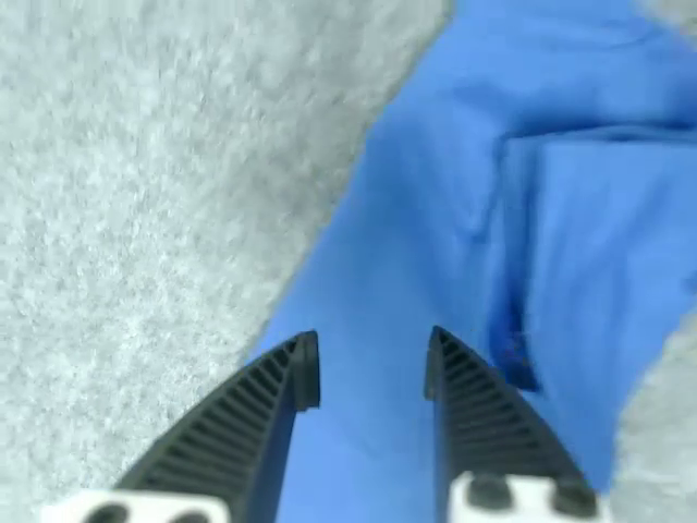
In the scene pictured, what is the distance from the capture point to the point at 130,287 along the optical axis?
23.2 centimetres

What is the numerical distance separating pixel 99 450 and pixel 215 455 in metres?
0.185

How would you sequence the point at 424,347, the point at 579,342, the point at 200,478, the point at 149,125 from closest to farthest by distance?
the point at 200,478, the point at 579,342, the point at 424,347, the point at 149,125

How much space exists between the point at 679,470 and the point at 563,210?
106 millimetres

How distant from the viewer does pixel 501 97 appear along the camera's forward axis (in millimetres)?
172

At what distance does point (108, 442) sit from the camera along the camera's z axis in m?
0.235

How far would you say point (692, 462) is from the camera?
17.9 cm

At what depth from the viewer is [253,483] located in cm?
8.2

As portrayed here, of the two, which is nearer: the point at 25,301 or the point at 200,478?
the point at 200,478

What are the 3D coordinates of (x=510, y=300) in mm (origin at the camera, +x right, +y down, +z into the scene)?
(59, 13, 179)

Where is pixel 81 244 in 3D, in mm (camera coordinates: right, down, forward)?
(-128, -9, 237)

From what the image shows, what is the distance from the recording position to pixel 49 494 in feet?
0.798

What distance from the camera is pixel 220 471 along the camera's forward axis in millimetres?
84

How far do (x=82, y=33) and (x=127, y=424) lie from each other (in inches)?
7.34

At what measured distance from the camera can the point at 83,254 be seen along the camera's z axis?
0.236 metres

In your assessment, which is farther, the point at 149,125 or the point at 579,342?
the point at 149,125

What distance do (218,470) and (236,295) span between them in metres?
0.139

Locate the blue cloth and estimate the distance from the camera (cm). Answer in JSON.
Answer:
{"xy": [565, 218], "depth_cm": 17.2}
